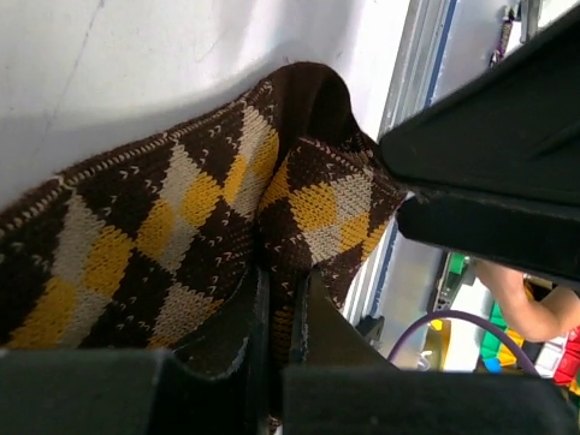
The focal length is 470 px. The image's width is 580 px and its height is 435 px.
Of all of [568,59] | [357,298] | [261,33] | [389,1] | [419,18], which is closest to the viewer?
[568,59]

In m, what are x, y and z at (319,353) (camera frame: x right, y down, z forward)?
(0.005, 0.023, 0.079)

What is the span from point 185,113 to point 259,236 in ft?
0.14

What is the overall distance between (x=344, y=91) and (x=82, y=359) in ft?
0.47

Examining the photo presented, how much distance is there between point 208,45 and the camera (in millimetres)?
115

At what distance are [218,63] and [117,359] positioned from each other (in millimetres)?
99

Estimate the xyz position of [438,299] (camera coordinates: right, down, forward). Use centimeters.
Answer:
(23.5, 13.1, 73.5)

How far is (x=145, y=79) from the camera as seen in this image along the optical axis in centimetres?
10.1

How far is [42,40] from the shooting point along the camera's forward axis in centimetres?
7.9

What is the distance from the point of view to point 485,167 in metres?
0.11

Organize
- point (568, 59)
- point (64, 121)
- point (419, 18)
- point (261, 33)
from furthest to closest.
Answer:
point (419, 18)
point (261, 33)
point (568, 59)
point (64, 121)

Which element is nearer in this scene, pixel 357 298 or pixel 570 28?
pixel 570 28

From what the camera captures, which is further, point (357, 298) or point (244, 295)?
point (357, 298)

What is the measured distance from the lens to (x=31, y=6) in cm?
7.6

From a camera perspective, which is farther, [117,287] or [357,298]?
[357,298]

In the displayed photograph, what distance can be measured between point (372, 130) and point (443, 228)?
98 millimetres

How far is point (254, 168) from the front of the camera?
131 mm

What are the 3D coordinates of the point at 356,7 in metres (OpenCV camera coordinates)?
(0.027, -0.083, 0.185)

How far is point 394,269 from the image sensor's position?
377 millimetres

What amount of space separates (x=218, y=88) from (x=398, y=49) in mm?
155

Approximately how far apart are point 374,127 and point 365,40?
0.185 feet

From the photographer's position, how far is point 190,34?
4.28 inches

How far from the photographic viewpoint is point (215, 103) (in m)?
0.12
